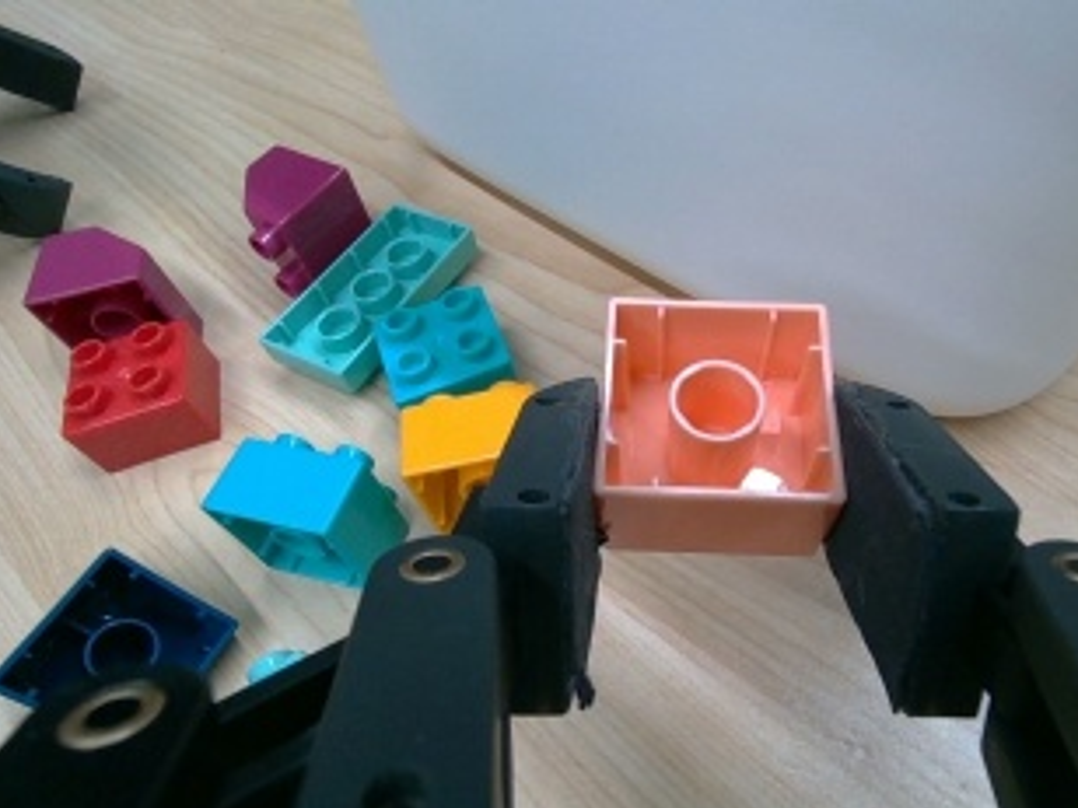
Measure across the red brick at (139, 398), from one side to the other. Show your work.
True size ≈ 3.6 cm
Edges: (120, 337), (158, 457)
Size in the image = √((158 − 120)² + (457 − 337)²) = 126 px
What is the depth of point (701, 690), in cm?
16.2
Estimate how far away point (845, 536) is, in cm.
9.6
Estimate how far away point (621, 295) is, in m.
0.23
